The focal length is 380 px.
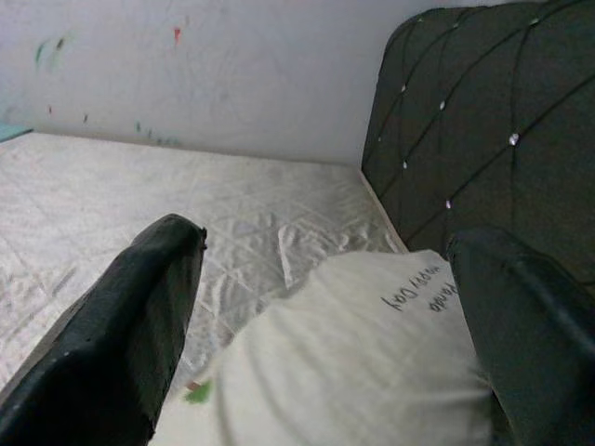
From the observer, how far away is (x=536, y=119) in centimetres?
54.1

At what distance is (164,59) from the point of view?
126.6 cm

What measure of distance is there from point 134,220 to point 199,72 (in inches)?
25.12

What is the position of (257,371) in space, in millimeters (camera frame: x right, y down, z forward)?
(-41, 157, 384)

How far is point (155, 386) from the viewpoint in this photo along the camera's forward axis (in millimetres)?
74

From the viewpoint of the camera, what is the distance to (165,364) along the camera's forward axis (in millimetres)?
79

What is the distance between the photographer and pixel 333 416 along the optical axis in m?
0.335

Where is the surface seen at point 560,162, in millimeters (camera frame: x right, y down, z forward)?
(343, -73, 492)

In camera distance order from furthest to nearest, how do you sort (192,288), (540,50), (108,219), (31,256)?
(108,219)
(31,256)
(540,50)
(192,288)

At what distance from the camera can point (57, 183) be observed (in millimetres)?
1010

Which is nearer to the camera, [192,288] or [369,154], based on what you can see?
[192,288]

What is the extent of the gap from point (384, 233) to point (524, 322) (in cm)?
94.3

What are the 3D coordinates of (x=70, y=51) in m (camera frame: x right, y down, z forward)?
(-0.755, -0.552, 1.251)

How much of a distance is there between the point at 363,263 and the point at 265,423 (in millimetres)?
326

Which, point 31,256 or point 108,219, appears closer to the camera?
point 31,256

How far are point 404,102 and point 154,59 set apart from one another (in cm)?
83.6

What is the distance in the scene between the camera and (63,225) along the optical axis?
0.836 meters

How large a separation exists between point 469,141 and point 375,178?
526 millimetres

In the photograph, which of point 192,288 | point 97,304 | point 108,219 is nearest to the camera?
point 97,304

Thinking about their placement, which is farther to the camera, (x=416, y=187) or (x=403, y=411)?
(x=416, y=187)

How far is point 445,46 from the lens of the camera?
2.772ft

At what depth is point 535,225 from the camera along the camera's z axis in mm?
523

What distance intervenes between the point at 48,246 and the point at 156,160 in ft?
1.769
